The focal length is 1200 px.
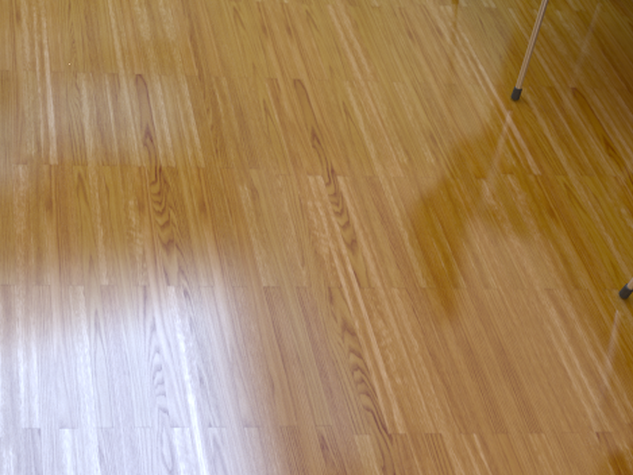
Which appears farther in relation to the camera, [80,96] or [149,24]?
[149,24]

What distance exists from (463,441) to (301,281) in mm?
386

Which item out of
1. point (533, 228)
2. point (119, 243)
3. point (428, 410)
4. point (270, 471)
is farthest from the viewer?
point (533, 228)

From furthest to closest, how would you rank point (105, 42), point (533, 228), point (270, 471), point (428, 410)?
point (105, 42)
point (533, 228)
point (428, 410)
point (270, 471)

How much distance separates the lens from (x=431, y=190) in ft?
7.12

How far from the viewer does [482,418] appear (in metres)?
1.78

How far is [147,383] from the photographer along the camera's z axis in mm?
1741

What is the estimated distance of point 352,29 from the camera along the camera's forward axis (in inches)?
100

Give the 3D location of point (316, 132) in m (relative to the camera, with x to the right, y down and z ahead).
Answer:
(0.00, -0.20, 2.26)

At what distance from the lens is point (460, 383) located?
1.83 m

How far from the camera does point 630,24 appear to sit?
2708 mm

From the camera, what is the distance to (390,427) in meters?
1.74

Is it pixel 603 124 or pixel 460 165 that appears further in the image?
pixel 603 124

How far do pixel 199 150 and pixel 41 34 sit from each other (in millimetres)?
472

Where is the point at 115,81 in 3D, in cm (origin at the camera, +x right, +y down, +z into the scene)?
(-39, -30, 230)

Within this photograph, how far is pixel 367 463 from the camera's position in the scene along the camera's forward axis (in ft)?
5.54

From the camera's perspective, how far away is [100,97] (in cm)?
225

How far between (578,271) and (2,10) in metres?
1.27

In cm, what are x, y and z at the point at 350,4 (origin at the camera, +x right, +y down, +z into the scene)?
(7, -51, 262)

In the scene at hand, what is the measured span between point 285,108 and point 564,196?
1.80ft

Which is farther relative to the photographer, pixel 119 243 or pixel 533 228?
pixel 533 228

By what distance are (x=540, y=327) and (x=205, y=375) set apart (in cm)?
55

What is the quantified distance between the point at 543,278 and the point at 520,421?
1.08 ft
